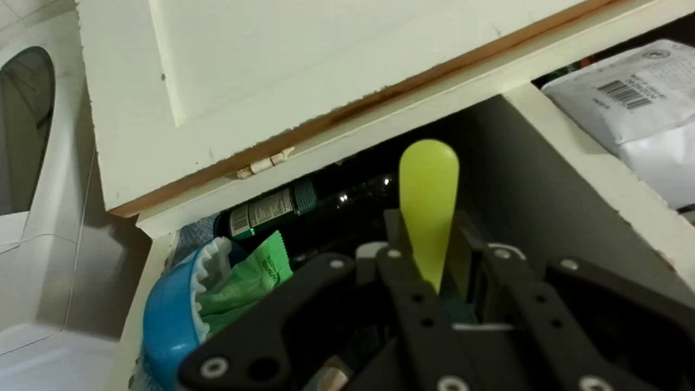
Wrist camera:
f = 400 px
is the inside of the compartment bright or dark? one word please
dark
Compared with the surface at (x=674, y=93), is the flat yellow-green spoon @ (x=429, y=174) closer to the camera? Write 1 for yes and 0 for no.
1
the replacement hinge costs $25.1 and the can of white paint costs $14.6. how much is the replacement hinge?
the replacement hinge costs $25.1.
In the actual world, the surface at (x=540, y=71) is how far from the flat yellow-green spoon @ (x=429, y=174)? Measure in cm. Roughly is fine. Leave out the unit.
19
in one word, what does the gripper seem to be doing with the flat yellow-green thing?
holding
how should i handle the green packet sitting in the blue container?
pinch it gently by an edge so the soft wrapper doesn't tear.
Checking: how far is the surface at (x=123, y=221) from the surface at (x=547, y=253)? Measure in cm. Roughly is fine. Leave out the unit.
42
